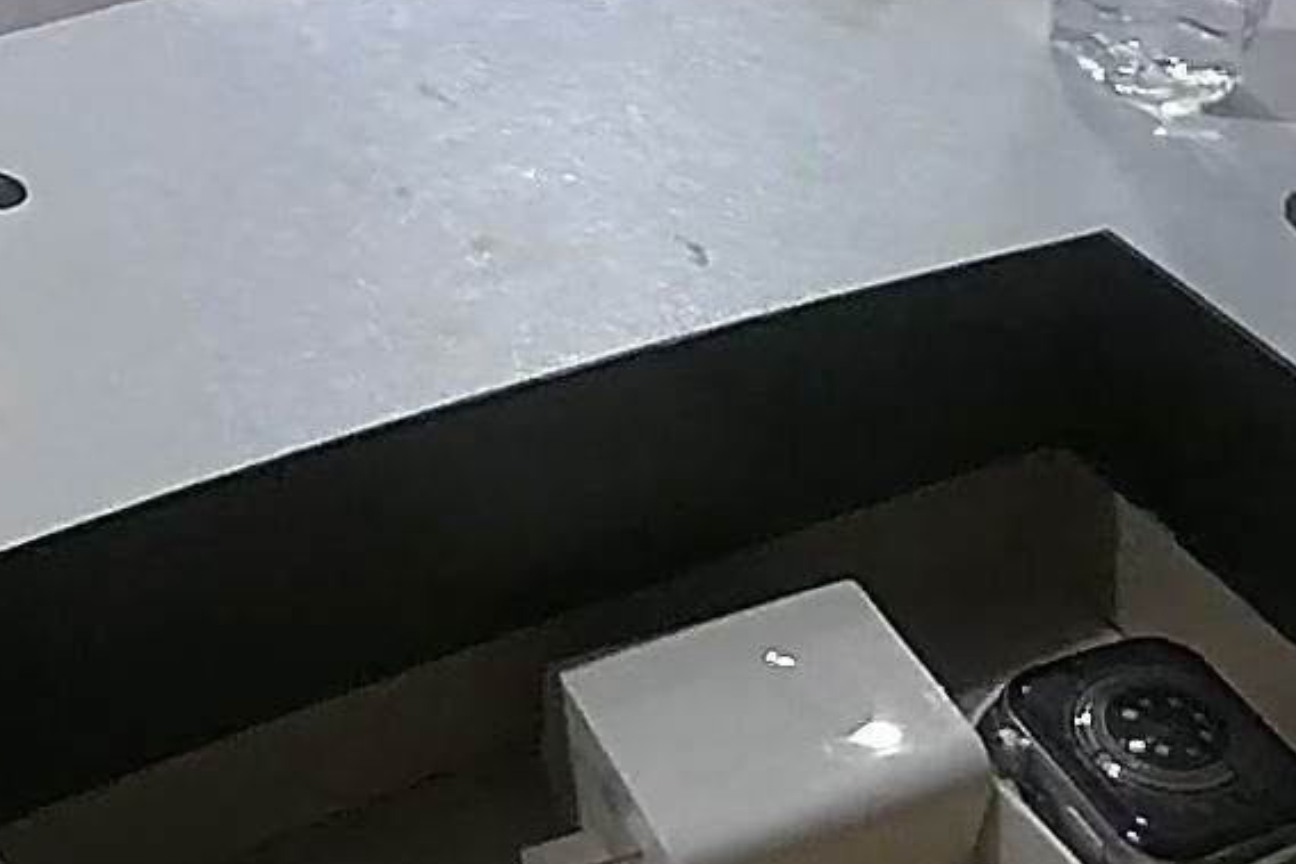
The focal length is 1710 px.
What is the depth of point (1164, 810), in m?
0.229
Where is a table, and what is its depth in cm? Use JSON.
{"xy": [361, 169], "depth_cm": 39.8}
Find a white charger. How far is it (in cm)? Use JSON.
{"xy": [772, 762], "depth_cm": 23.0}
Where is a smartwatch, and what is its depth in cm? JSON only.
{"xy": [1139, 773], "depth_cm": 23.3}
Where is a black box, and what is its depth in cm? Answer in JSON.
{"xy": [514, 445], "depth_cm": 22.8}
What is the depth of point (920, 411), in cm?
27.1
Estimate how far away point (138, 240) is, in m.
0.366
